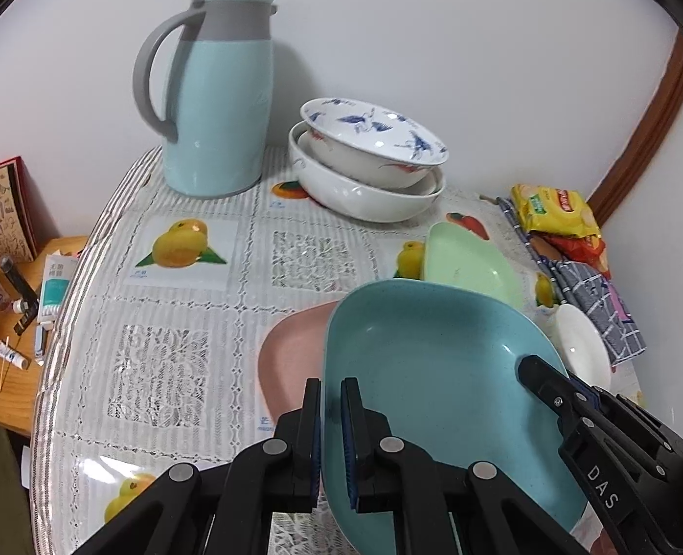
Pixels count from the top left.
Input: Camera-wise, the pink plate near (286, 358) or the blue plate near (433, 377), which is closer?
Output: The blue plate is closest.
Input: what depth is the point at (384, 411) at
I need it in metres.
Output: Around 0.138 meters.
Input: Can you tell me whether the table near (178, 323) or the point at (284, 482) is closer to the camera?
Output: The point at (284, 482) is closer to the camera.
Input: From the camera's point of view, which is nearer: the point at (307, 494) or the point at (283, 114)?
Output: It looks like the point at (307, 494) is nearer.
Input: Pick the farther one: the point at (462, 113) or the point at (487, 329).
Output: The point at (462, 113), by depth.
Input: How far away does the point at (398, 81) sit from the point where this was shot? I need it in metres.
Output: That's 0.372 meters.
